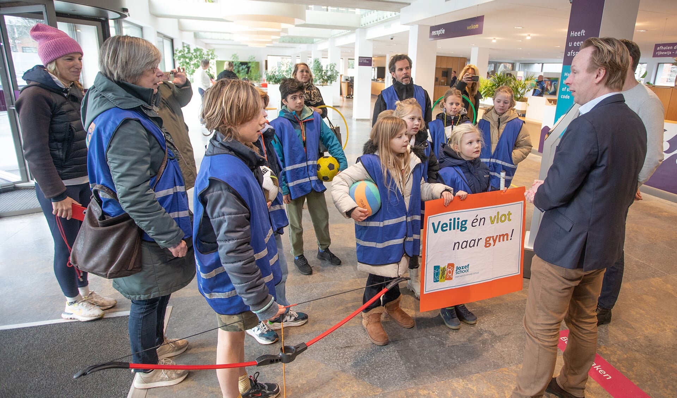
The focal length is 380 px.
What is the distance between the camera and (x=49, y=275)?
3283 millimetres

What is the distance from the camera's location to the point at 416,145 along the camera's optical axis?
2.47m

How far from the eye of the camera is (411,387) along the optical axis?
81.8 inches

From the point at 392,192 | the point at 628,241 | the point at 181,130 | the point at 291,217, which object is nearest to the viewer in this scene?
the point at 392,192

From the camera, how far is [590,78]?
5.38ft

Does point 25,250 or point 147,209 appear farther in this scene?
point 25,250

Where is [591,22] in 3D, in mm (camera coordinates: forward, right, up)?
(5000, 3311, 2314)

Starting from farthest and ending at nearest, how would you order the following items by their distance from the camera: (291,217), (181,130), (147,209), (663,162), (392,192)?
(663,162) > (291,217) > (181,130) > (392,192) > (147,209)

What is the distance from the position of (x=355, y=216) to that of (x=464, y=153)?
3.07 feet

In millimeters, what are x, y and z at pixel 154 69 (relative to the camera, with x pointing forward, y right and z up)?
(1798, -867, 610)

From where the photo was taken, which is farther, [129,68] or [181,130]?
[181,130]

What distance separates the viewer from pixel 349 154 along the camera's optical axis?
7.93 m

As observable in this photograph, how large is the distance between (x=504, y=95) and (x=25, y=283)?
4358mm

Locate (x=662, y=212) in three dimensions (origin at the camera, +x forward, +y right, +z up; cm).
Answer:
(511, 433, -19)

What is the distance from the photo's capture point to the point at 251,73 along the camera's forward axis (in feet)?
58.6

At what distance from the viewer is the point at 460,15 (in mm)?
8789

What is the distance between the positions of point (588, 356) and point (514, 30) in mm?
12665

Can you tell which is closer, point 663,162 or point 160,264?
point 160,264

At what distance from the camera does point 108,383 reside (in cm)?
208

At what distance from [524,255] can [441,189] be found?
1295 millimetres

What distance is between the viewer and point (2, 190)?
5.47 metres

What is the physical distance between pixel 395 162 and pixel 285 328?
1357 mm

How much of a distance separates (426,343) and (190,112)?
1533 cm
